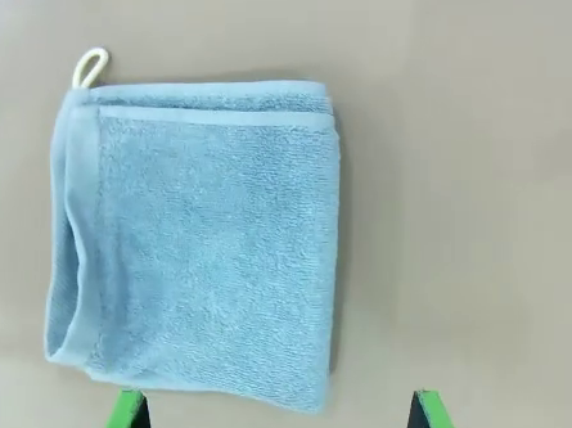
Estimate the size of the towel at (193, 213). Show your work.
True size ≈ 18.7 cm
Endpoints: (188, 389), (197, 83)
Size in pixels = √((197 - 188)² + (389 - 83)²) = 306 px
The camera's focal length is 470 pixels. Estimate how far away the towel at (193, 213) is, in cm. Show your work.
Depth = focal length · true size / size in pixels = 470 · 18.7 / 306 = 28.7 cm
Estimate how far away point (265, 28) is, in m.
0.238
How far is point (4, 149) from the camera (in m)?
0.299
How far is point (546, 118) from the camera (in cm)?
21.3
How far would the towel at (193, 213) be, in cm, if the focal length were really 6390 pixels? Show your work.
Depth = focal length · true size / size in pixels = 6390 · 18.7 / 306 = 390.5 cm
